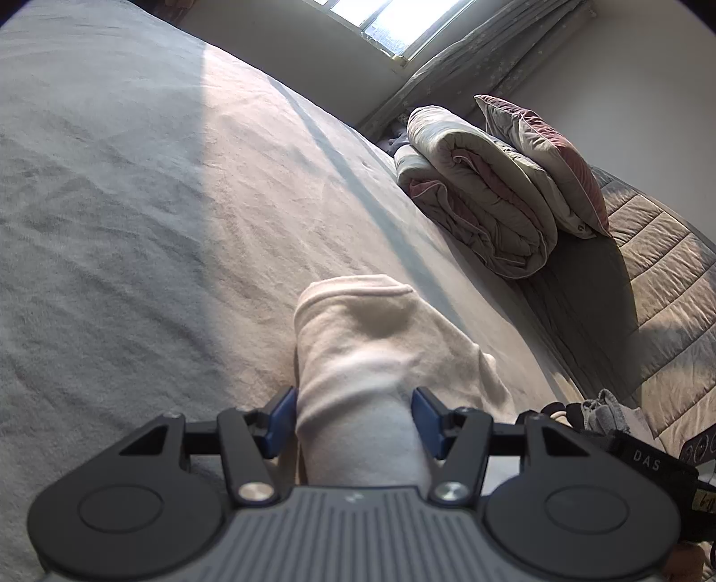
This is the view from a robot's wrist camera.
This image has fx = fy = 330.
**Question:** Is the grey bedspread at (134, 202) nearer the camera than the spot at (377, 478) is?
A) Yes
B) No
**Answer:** B)

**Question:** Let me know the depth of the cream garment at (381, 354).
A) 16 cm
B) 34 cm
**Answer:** A)

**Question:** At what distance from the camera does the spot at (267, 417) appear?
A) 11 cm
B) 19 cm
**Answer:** A)

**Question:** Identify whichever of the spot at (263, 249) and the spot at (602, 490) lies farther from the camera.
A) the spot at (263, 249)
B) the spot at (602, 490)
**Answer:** A)

